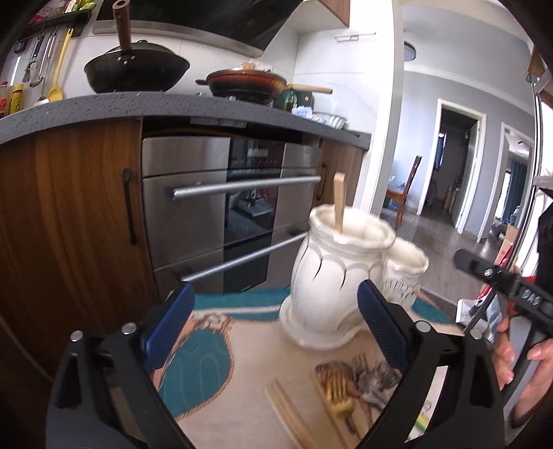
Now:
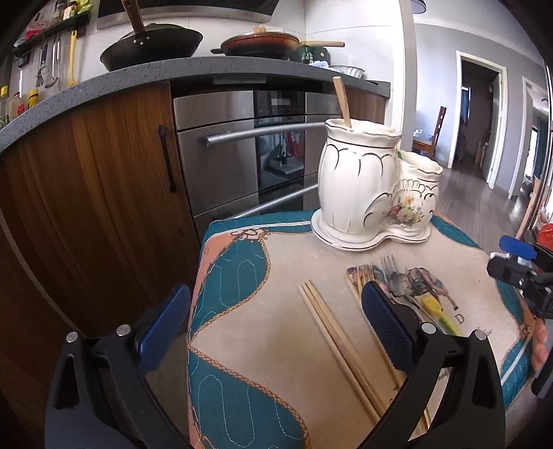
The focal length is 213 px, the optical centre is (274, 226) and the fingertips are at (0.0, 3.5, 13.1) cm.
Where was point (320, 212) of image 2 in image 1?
[291, 302]
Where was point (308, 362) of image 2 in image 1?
out of view
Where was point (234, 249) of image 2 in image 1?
[195, 340]
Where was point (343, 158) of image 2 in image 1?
[326, 267]
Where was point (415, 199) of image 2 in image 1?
[395, 298]
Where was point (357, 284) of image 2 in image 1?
[325, 384]
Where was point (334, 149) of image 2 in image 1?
[316, 255]
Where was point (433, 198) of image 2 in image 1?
[414, 296]
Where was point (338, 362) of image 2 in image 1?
out of view
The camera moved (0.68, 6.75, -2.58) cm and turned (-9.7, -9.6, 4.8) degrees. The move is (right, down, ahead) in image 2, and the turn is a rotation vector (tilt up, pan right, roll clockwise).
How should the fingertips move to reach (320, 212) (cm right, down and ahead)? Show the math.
Same point in image 1: (291, 302)
Lens distortion: small
Without the rotation = (291, 302) rotated by (9.7, 9.6, -4.8) degrees = (331, 262)
Shift in y = 262 − 212 = 50 px
Pixels from centre = 262 − 226 = 36 px
Depth = (focal length × move down − pixels from centre × move ahead) / shift = (213 × 6.75 − 36 × (-2.58)) / 50 = (1437.75 − (-92.88)) / 50 = 1530.63 / 50 = 30.6 cm
Right of the camera ≈ 6.8 cm
Down from the camera ≈ -2.0 cm
Offset = (right, down, depth) − fingertips = (6.8, -2.0, 30.6) − (0.0, 3.5, 13.1) = (6.8, -5.5, 17.5) cm
Between the fingers? no
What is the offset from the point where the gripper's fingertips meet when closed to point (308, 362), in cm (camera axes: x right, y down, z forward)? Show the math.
Same point in image 1: out of view, so can't triangulate
Depth ≈ 14.7 cm
Right of the camera ≈ 2.8 cm
Down from the camera ≈ 11.1 cm
Offset = (right, down, depth) − fingertips = (2.8, 11.1, 14.7) − (0.0, 3.5, 13.1) = (2.8, 7.6, 1.6) cm
Between the fingers? no
